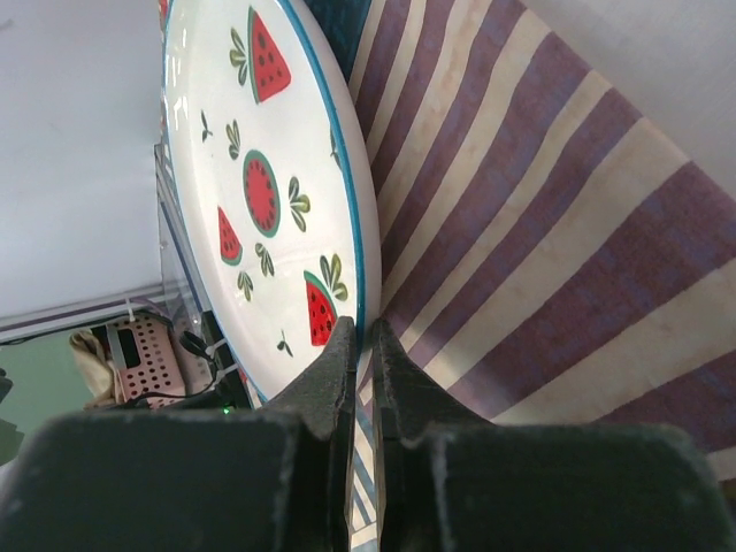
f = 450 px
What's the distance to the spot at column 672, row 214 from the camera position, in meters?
Approximately 0.075 meters.
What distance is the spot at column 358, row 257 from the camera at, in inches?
Maybe 5.2 inches.
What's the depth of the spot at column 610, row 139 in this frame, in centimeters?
8.1 centimeters.
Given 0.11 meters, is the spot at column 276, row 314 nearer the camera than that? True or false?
False
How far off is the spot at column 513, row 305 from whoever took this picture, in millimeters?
Close to 112 millimeters.
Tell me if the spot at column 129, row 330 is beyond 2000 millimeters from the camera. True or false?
False
